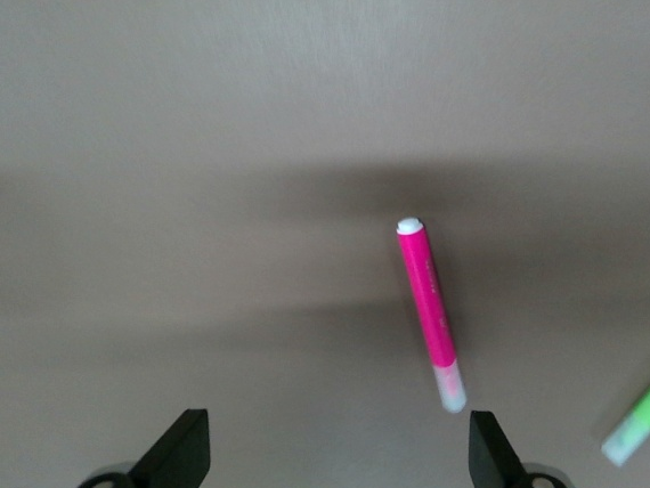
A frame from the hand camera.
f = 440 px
What is the depth gap between the gripper fingertips and the pink marker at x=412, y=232, along the approach direction only?
(1) 57 mm
(2) 92 mm
Answer: 2
What lateral correction lines the TCP up with the pink marker?
(1) right: 35 mm
(2) left: 35 mm
Answer: 1
Based on the hand-eye camera, up or down to aim at the pink marker?
(1) down
(2) up
Answer: 2
